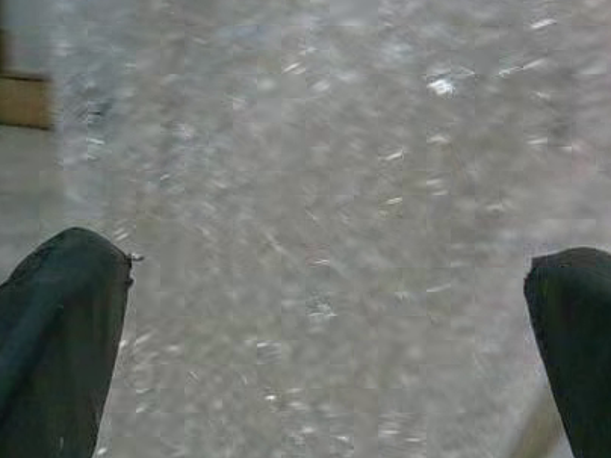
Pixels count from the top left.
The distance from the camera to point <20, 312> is 6.8 cm.
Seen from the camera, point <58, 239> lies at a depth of 9.2 cm.
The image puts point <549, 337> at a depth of 9.6 cm.
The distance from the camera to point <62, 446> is 7.2 cm.
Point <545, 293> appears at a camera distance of 9.6 cm.
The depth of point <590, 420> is 8.4 cm.
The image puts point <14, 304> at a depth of 7.0 cm.
